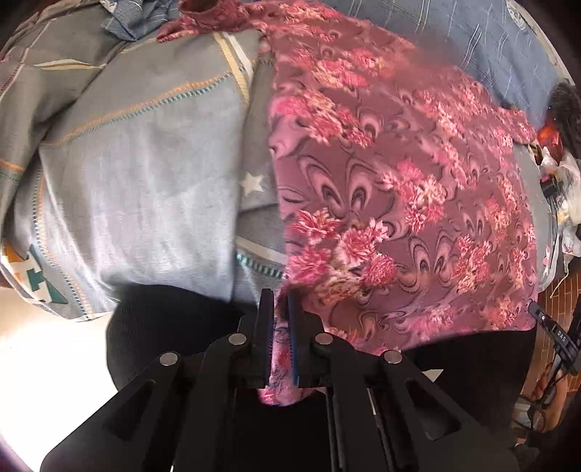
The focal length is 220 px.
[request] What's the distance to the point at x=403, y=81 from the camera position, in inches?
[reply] Around 6.7 in
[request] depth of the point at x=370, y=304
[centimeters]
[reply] Around 13.8 cm
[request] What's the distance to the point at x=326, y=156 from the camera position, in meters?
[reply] Around 0.133 m
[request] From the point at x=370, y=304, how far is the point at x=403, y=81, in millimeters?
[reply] Around 228 mm
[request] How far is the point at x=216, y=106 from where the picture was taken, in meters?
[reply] Around 0.146 m
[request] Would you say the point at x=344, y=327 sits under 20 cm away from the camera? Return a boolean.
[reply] True
